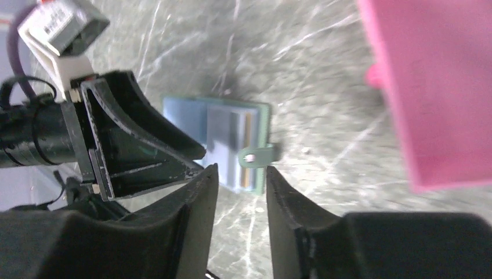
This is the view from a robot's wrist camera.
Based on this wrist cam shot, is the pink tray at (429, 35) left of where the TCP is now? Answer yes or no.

no

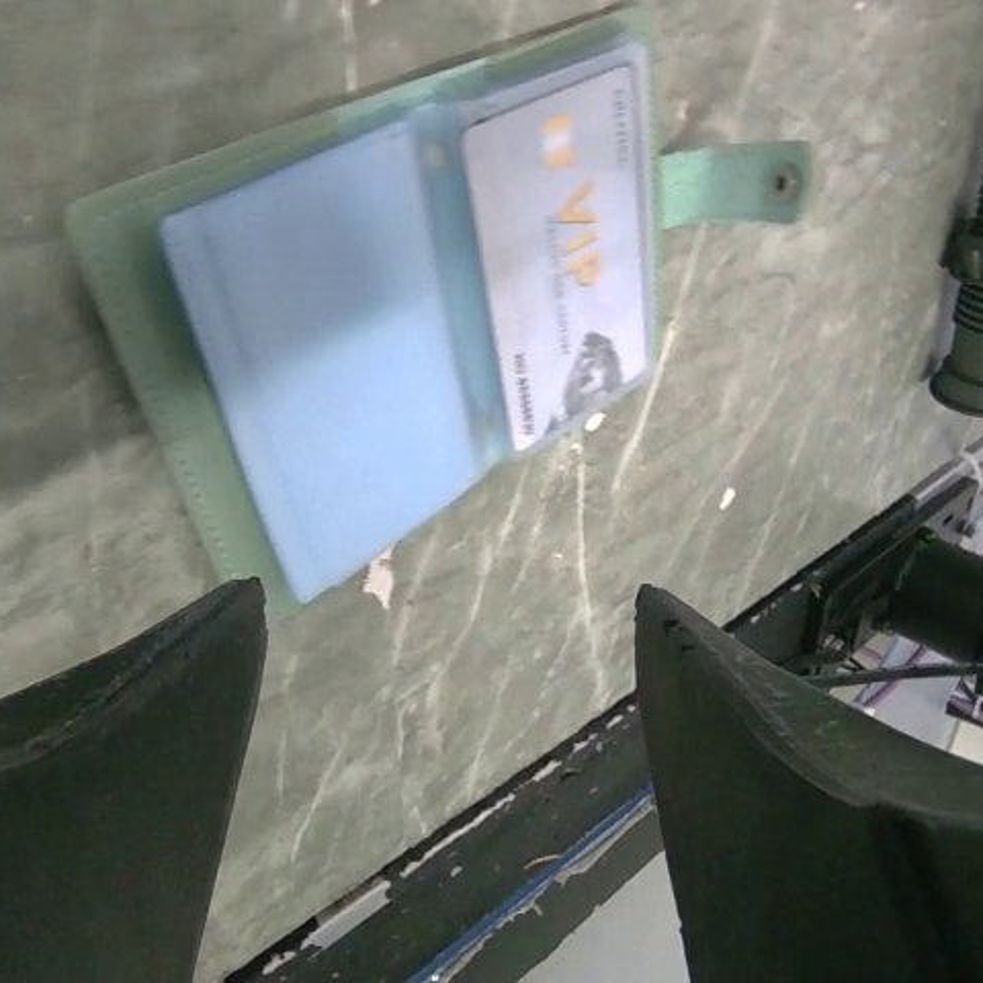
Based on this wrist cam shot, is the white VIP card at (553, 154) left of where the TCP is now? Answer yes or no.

no

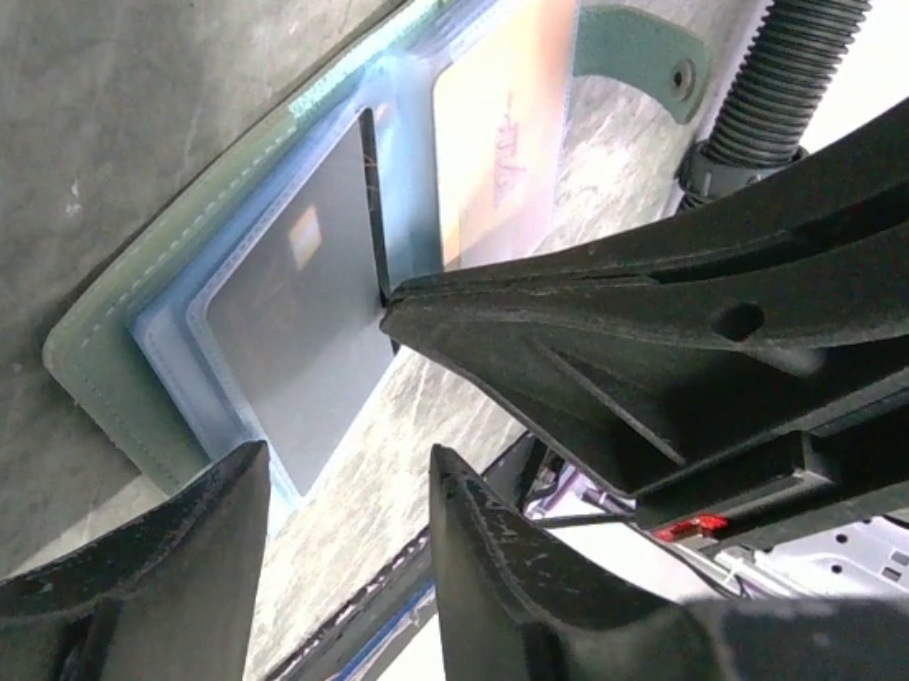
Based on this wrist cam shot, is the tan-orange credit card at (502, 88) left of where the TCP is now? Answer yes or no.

no

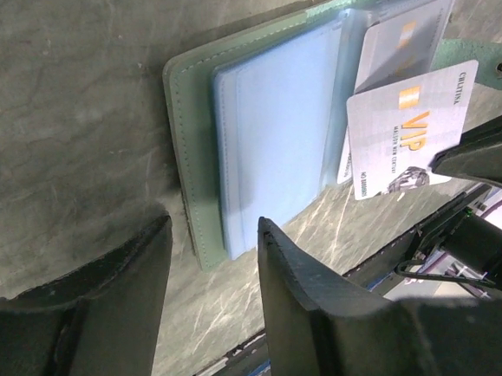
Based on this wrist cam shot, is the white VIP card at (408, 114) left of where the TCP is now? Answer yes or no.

no

